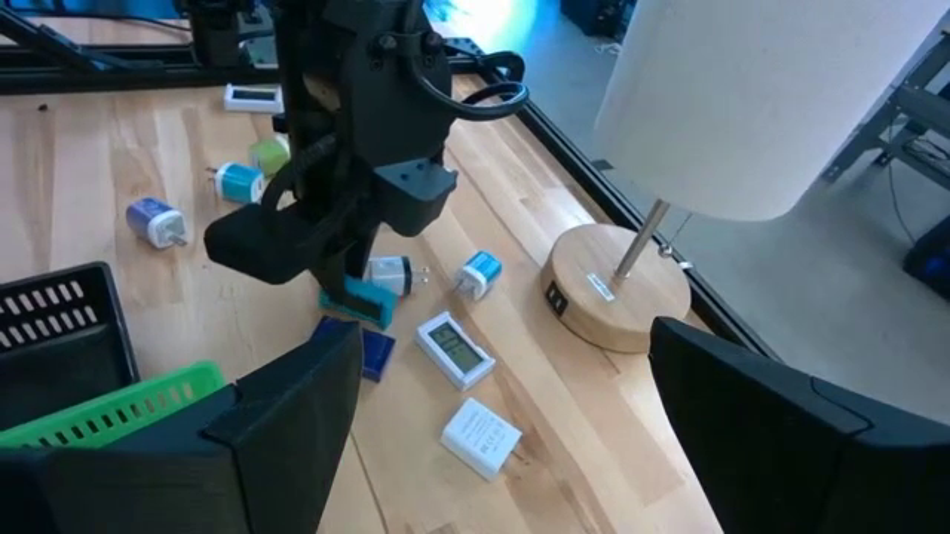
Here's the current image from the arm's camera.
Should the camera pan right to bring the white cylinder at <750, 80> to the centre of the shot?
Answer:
Yes
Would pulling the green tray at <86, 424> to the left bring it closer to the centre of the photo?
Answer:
No
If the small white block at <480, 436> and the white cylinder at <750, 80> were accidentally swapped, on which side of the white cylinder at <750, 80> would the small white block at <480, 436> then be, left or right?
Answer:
Right
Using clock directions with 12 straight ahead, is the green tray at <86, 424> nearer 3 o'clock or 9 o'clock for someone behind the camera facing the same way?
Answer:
9 o'clock
